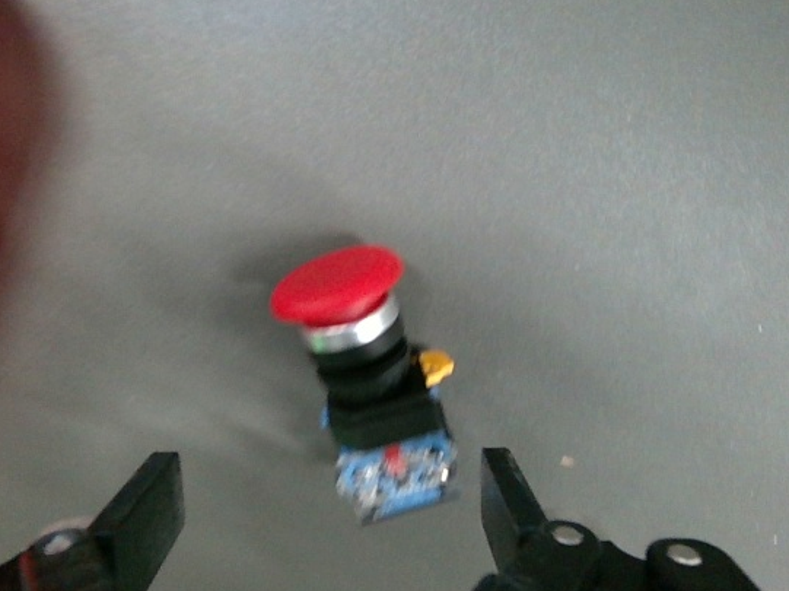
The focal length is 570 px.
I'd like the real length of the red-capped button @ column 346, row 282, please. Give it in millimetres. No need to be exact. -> 38 mm
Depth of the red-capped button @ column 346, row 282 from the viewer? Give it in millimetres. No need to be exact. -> 153 mm
